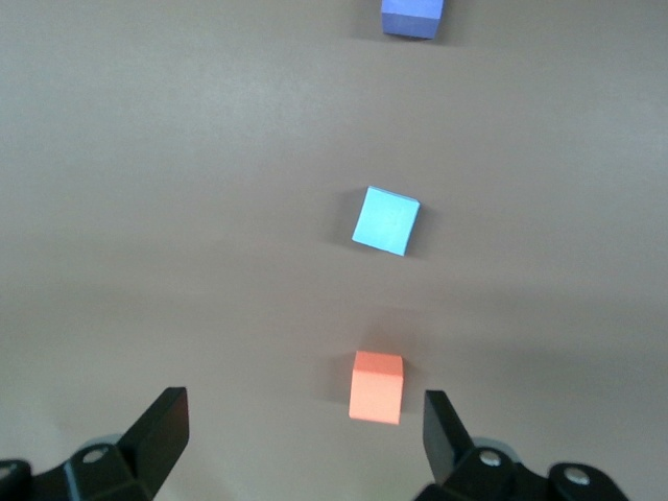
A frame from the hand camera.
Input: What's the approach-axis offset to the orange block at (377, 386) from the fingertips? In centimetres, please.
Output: 31.0 cm
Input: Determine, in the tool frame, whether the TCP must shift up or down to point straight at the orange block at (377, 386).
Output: Down
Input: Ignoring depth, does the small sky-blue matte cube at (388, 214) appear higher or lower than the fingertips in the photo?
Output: Higher
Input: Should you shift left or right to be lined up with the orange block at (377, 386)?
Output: Right
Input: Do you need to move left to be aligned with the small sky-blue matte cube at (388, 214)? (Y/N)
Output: N
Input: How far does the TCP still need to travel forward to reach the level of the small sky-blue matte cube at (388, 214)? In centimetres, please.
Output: 29.9 cm
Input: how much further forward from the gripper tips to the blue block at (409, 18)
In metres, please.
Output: 0.282 m
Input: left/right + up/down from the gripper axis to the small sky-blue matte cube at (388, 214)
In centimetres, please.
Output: 7.2 cm right, then 6.8 cm up
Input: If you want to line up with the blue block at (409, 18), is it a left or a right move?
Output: Right
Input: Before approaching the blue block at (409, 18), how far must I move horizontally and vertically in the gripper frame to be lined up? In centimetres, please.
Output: 8.9 cm right, then 27.0 cm up
